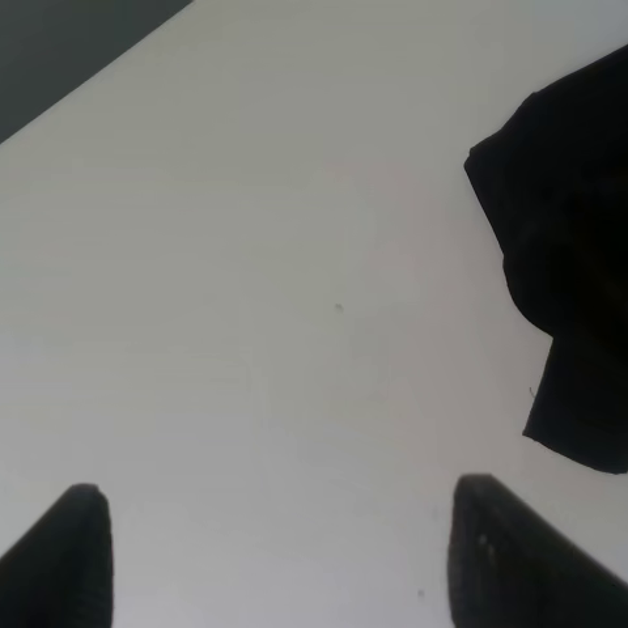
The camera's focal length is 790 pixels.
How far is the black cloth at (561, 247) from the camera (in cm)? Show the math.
Real size ≈ 16.7 cm
Edge pixels: (561, 80), (561, 453)
Size in the image = 453 − 80 = 373 px
Distance = focal length × real size ÷ size in the image = 790 × 16.7 ÷ 373 = 35.4 cm
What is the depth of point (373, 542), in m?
0.343
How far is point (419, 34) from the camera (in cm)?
39.2
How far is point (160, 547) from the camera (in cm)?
36.1
